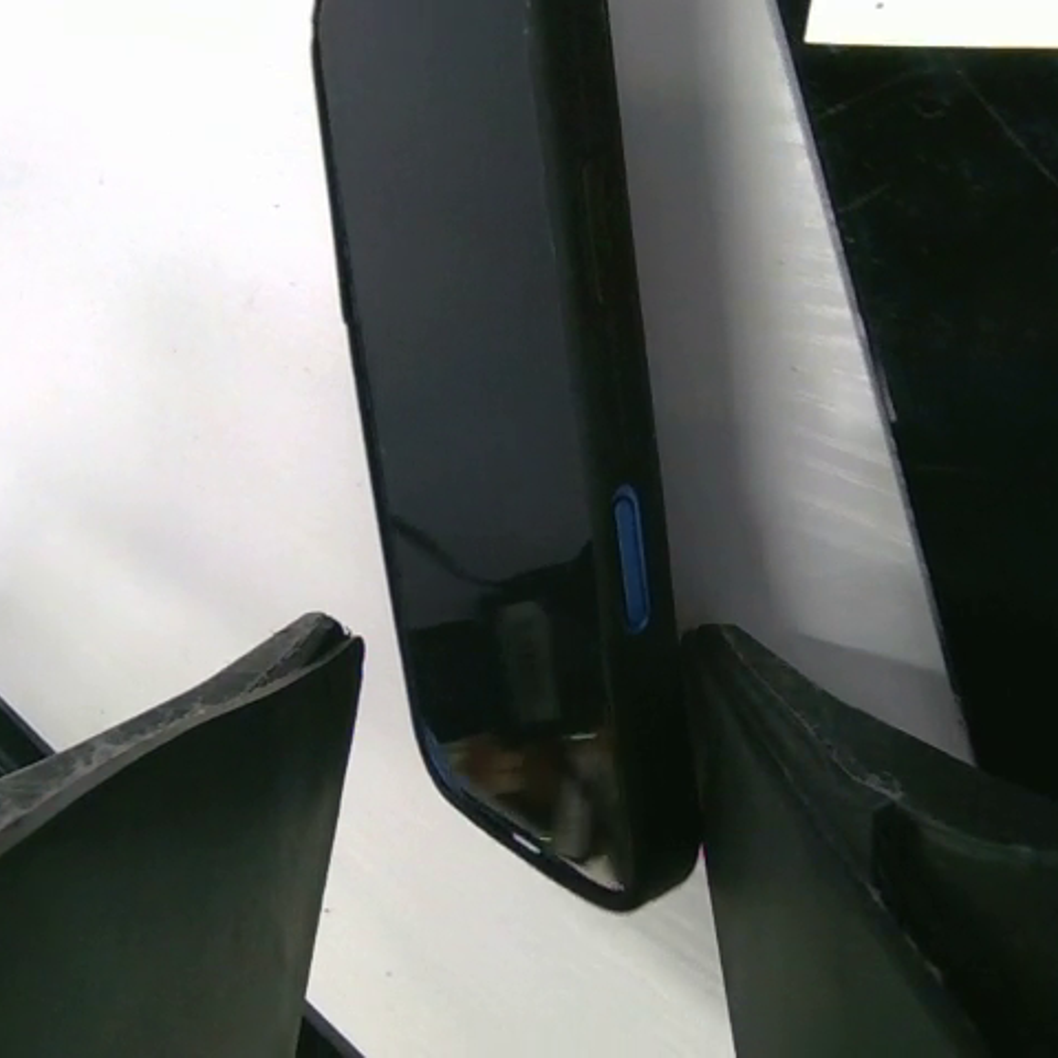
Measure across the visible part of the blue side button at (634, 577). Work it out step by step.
True span: about 2.0 cm
Endpoints: (624, 485), (641, 632)
Span in the image = sqrt((641 - 624)^2 + (632 - 485)^2) = 148 px
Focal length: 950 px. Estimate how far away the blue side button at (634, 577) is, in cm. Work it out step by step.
Depth = focal length * true span / span in the image = 950 * 2.0 / 148 = 12.8 cm
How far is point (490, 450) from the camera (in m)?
0.136
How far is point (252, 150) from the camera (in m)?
0.202
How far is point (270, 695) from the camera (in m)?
0.106
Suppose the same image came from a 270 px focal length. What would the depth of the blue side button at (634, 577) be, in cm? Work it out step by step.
Depth = focal length * true span / span in the image = 270 * 2.0 / 148 = 3.6 cm
